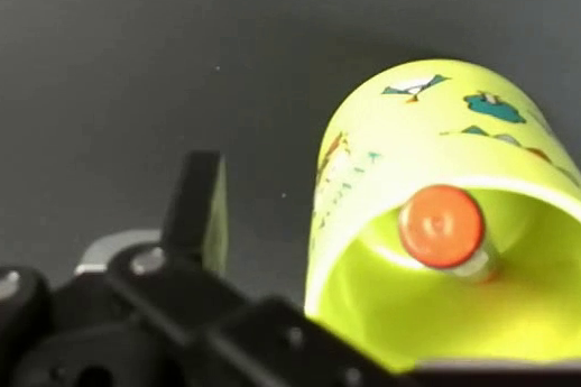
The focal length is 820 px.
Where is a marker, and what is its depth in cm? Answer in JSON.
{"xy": [439, 220], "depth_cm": 17.7}
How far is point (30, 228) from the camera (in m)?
0.324
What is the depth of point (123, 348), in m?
0.113
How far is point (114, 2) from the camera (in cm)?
29.0
